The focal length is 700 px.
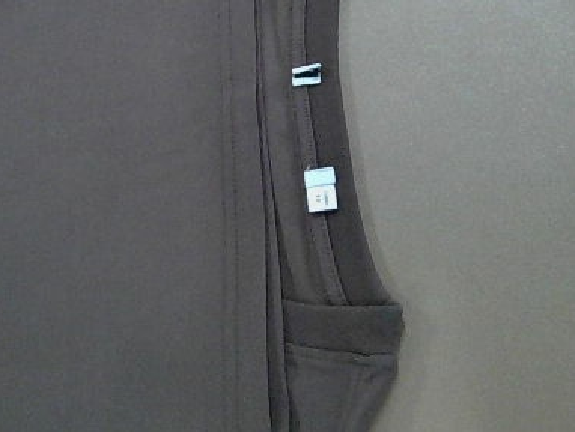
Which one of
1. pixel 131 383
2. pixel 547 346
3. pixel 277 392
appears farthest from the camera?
pixel 131 383

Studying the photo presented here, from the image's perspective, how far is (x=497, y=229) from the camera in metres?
0.273

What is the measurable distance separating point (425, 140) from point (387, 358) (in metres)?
0.090

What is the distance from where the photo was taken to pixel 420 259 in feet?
0.919

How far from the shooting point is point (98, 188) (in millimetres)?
334

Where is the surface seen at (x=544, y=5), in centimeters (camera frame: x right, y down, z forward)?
(10.6, -8.7, 28.6)

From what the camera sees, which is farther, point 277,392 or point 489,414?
point 277,392

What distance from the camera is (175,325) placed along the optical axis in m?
0.304

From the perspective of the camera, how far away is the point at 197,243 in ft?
1.016

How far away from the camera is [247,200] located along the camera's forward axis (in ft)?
1.004

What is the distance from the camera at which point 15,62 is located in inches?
14.61

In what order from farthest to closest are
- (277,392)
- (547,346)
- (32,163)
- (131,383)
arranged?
(32,163)
(131,383)
(277,392)
(547,346)

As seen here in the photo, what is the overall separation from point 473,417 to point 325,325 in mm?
63

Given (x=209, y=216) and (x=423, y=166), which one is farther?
(x=209, y=216)

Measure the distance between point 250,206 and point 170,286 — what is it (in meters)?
0.050

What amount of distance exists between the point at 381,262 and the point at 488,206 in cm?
4.7

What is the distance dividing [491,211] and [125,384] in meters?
0.170

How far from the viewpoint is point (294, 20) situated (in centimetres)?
32.1

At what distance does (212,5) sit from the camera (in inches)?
13.29

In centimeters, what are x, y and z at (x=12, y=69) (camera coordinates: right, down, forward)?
(-15.0, -8.0, 37.0)

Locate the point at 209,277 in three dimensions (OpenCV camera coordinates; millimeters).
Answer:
(-34, 27, 304)

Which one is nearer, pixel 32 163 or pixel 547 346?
pixel 547 346

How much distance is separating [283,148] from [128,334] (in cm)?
10.7
